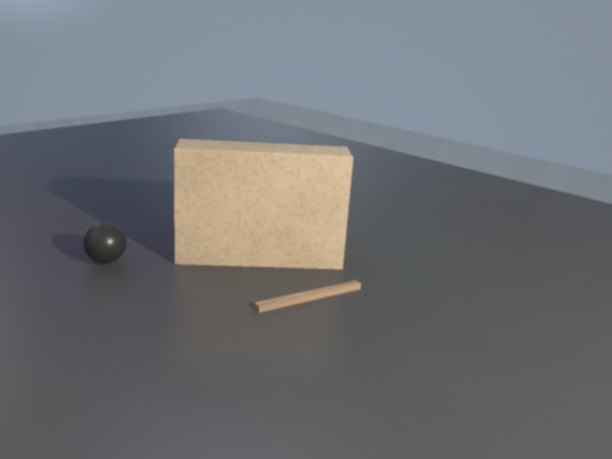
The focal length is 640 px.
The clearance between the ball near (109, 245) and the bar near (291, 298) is 0.149 meters.
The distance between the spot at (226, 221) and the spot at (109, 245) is 0.110 meters.
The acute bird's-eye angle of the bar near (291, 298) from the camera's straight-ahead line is 56°.
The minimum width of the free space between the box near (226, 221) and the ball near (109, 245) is 0.046 meters.
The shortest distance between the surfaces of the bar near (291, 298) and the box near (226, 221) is 0.036 meters.
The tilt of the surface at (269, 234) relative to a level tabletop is 90°.
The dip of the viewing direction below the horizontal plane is 21°.
